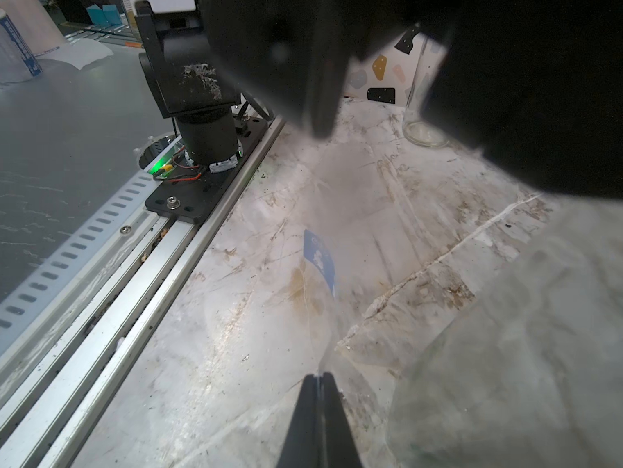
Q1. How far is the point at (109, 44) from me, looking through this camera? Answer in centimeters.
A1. 60.8 cm

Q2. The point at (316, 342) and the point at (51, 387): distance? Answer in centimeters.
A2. 19.3 cm

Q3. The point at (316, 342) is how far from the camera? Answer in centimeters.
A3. 22.6 cm

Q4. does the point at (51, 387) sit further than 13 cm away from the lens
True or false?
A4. true

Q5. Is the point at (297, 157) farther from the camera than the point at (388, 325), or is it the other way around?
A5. the point at (297, 157)

